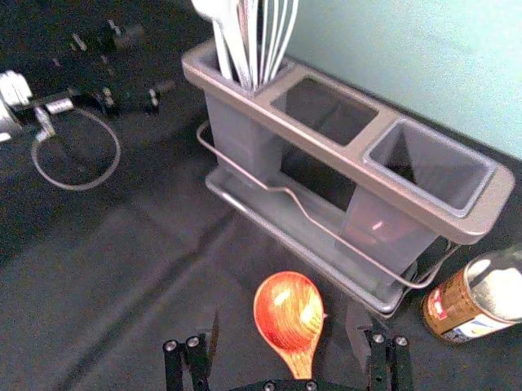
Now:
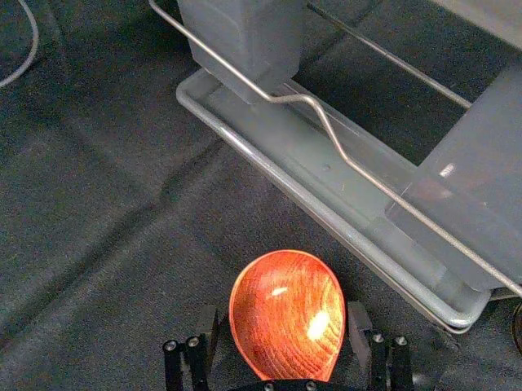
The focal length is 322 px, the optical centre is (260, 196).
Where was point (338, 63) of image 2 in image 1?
[305, 157]
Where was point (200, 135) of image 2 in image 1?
[220, 207]
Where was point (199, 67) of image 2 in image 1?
[218, 164]
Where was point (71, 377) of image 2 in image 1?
[151, 361]
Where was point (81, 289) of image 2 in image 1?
[152, 307]
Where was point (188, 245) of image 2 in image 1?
[218, 276]
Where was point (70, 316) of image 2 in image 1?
[147, 324]
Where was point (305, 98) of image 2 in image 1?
[285, 189]
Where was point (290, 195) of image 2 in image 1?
[281, 241]
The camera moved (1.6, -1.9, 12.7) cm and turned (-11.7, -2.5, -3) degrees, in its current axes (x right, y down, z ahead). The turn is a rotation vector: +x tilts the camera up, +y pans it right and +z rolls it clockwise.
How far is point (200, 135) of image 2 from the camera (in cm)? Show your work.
In image 1: (220, 207)
Lens distortion: small
Corrected for the turn = (220, 207) rotated by (11.7, 2.5, 3) degrees = (235, 139)
Shift in x = 235 - 200 = 35 px
Pixels from centre = 235 - 260 = -25 px
Depth = (focal length * move right - pixels from centre * move ahead) / shift = (322 * 1.6 - (-25) * 12.7) / 35 = (515.2 - (-317.5)) / 35 = 832.7 / 35 = 23.8 cm
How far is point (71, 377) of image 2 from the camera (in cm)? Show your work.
In image 1: (151, 361)
Lens distortion: small
Corrected for the turn = (151, 361) rotated by (11.7, 2.5, 3) degrees = (168, 278)
Shift in y = 278 - 377 = -99 px
Pixels from centre = 278 - 196 = 82 px
Depth = (focal length * move down - pixels from centre * move ahead) / shift = (322 * (-1.9) - 82 * 12.7) / (-99) = (-611.8 - 1041.4) / (-99) = -1653.2 / (-99) = 16.7 cm
